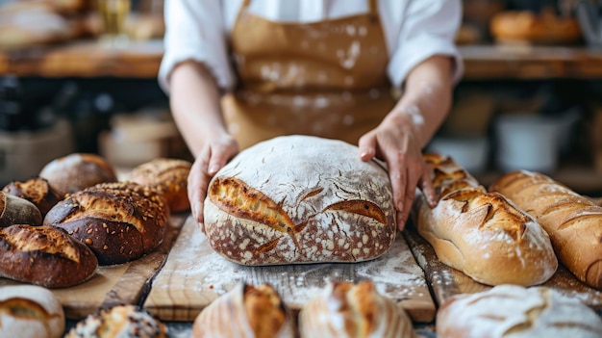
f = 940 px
Q: Of the white container at pixel [527, 143] and the artisan bread loaf at pixel [300, 203], which has the smaller depth?
A: The artisan bread loaf
Q: What length does the artisan bread loaf at pixel [300, 203] have (m)?
A: 0.28 m
Q: Give your best guess for how wide the white container at pixel [527, 143] is. Measure in m.
A: 0.18 m
